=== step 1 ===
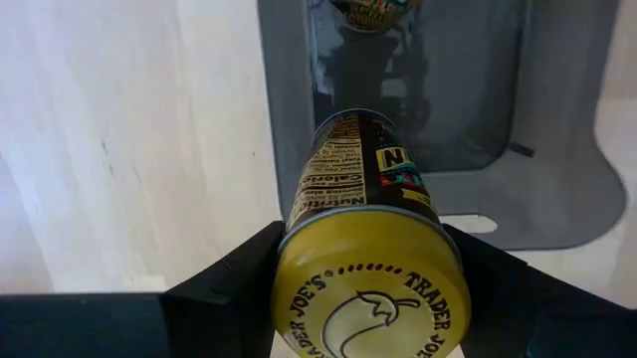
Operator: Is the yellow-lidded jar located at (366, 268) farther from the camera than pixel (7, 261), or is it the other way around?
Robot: Pixel (7, 261).
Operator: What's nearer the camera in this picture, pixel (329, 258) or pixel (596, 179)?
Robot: Pixel (329, 258).
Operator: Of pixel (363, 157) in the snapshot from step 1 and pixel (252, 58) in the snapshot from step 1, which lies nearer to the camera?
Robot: Pixel (363, 157) in the snapshot from step 1.
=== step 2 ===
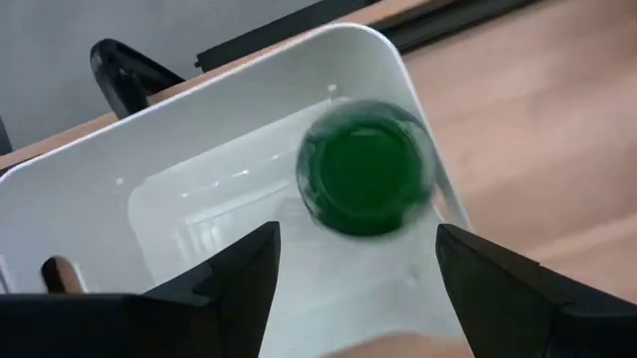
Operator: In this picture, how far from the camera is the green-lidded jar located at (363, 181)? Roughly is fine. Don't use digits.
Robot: Ten centimetres.
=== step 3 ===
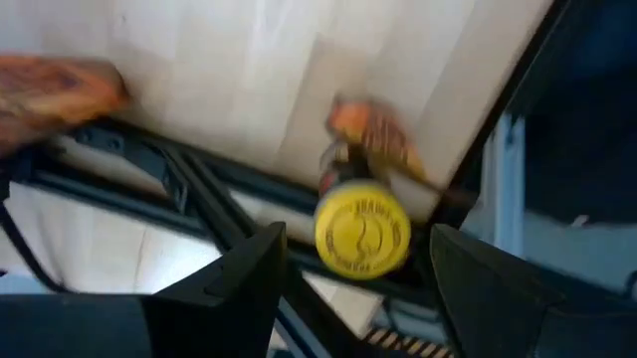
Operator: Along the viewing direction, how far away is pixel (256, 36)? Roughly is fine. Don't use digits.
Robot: Twenty-four centimetres.
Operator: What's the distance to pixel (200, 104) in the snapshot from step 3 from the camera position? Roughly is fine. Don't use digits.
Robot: Twenty-six centimetres.
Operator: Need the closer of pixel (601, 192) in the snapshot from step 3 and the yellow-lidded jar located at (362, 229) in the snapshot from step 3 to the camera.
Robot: The yellow-lidded jar located at (362, 229) in the snapshot from step 3.
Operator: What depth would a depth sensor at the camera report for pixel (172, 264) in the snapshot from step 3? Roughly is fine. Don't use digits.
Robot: Thirty-two centimetres.
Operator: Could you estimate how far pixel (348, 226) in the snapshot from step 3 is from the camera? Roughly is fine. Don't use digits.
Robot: Seventeen centimetres.
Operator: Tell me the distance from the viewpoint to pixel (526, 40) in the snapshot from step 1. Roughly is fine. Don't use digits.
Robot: Eighteen centimetres.
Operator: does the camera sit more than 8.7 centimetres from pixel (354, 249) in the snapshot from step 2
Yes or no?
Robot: Yes.
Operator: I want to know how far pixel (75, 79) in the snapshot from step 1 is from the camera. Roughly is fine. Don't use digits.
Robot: Twenty centimetres.
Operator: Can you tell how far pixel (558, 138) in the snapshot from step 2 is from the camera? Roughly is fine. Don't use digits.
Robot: Twenty centimetres.
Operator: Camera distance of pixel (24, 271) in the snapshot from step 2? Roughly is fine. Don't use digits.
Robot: Sixteen centimetres.
